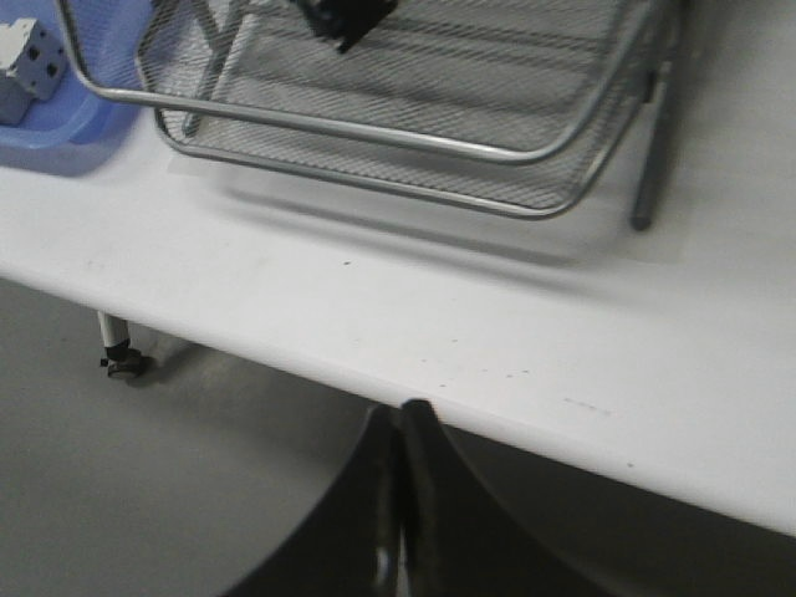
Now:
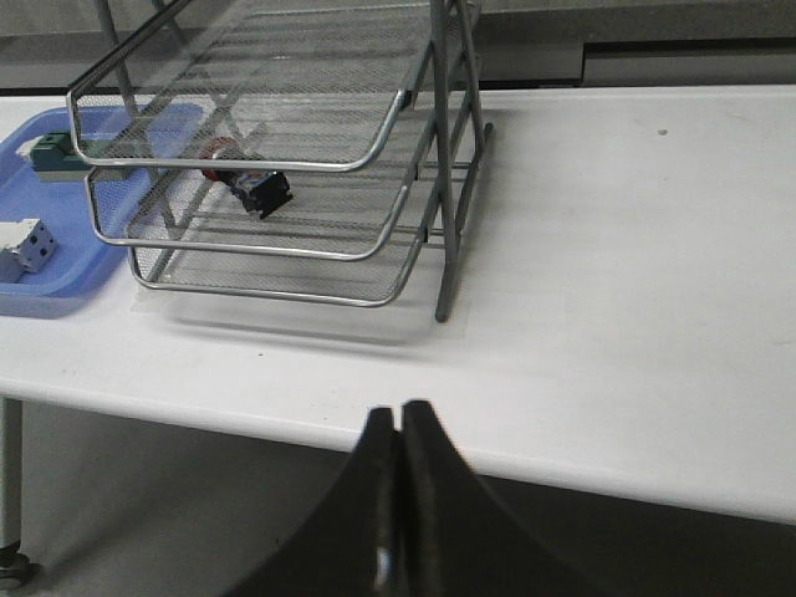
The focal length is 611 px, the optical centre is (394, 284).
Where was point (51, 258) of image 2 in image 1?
[63, 78]
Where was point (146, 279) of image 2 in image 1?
[177, 135]
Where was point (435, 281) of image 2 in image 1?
[637, 149]
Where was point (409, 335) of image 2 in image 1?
[582, 249]
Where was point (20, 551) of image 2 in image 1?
[131, 347]
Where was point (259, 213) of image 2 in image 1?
[337, 42]
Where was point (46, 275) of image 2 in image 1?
[58, 108]
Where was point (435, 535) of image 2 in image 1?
on the gripper
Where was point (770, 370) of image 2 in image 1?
out of view
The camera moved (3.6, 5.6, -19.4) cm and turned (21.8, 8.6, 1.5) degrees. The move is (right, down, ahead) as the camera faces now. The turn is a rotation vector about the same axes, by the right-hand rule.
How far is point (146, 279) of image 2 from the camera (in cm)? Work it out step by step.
Match in image 1: (177, 135)
Lens distortion: small
With the camera's turn undone = (177, 135) rotated by (-21.8, -8.6, -1.5) degrees = (70, 377)
Parallax in y = 377 − 279 = 98 px
Pixels from centre = 377 − 284 = 93 px
Depth = (focal length × move down − pixels from centre × move ahead) ÷ parallax = (611 × 5.6 − 93 × (-19.4)) ÷ 98 = (3421.6 − (-1804.2)) ÷ 98 = 5225.8 ÷ 98 = 53.3 cm
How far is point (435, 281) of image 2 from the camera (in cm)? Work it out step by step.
Match in image 1: (637, 149)
Lens distortion: small
With the camera's turn undone = (637, 149) rotated by (-21.8, -8.6, -1.5) degrees = (533, 381)
Parallax in y = 381 − 281 = 100 px
Pixels from centre = 381 − 284 = 97 px
Depth = (focal length × move down − pixels from centre × move ahead) ÷ parallax = (611 × 5.6 − 97 × (-19.4)) ÷ 100 = (3421.6 − (-1881.8)) ÷ 100 = 5303.4 ÷ 100 = 53.0 cm
